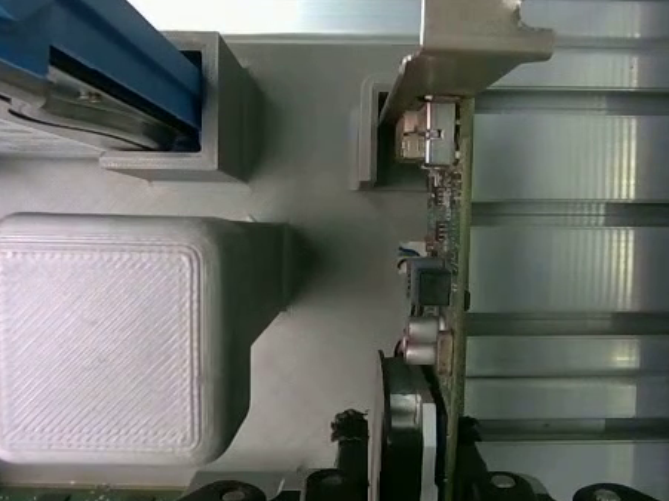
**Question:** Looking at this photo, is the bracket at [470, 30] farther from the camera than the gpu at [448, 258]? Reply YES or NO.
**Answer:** NO

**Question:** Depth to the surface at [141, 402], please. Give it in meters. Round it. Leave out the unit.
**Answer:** 0.06

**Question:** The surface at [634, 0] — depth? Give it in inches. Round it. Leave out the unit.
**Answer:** 8

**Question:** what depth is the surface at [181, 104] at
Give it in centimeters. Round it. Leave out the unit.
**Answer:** 15

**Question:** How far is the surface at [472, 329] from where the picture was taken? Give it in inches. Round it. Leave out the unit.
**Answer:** 8

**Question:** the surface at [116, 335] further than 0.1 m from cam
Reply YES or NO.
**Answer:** NO

